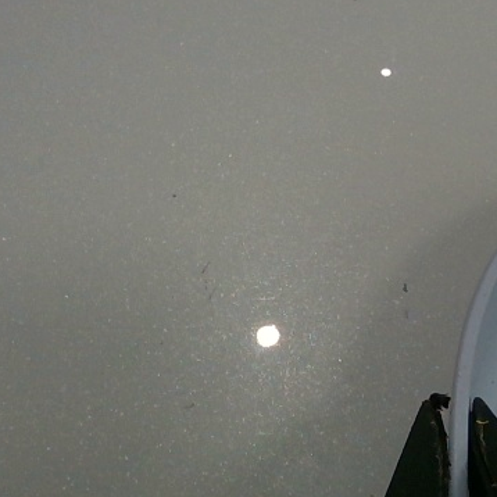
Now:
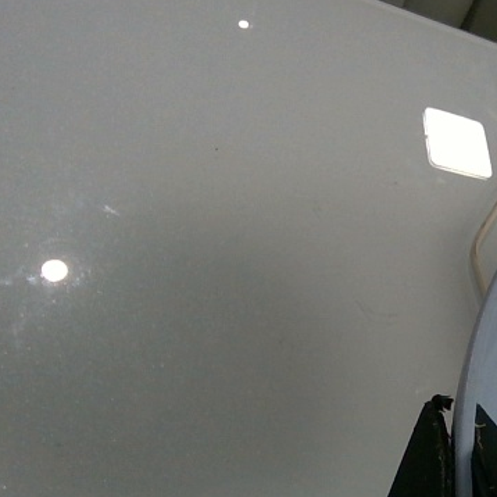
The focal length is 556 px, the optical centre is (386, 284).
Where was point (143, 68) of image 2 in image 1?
out of view
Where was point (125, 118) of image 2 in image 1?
out of view
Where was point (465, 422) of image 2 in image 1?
on the gripper
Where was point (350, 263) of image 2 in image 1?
out of view
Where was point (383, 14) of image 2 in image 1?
out of view
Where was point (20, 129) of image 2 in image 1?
[386, 51]
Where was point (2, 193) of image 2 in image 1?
[401, 158]
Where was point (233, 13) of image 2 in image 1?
out of view
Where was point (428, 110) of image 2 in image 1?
out of view
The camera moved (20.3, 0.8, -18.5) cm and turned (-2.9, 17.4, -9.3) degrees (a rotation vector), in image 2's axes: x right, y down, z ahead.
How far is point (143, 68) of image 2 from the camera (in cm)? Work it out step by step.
In image 1: out of view, so can't triangulate
Depth by eye ≈ 43.8 cm
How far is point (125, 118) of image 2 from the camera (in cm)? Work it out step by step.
In image 1: out of view, so can't triangulate
Depth by eye ≈ 41.0 cm
